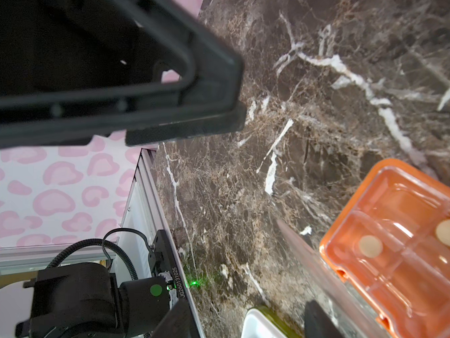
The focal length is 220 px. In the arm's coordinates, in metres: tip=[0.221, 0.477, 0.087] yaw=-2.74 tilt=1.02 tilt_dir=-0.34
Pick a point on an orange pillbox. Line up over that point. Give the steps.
Orange pillbox: at (438, 261)
Going straight down, the gripper lands at: (338, 281)
Gap right in the picture ≈ 0.054 m
Gap up in the picture ≈ 0.019 m
Picture right, in the arm's axes = (cos(yaw), sin(yaw)) = (cos(-2.74), sin(-2.74)) = (-0.920, -0.391)
Picture up, in the arm's axes = (-sin(yaw), cos(yaw)) = (0.391, -0.920)
Move = gap right * picture right + gap up * picture up = 0.054 * (-0.920, -0.391) + 0.019 * (0.391, -0.920) = (-0.042, -0.039) m
Goal = tip + move = (0.221, 0.477) + (-0.042, -0.039) = (0.179, 0.438) m
Length of the move = sqrt((-0.042)^2 + (-0.039)^2) = 0.057 m
Lined up before the move (within 0.02 m)? 0.057 >= 0.02, so no
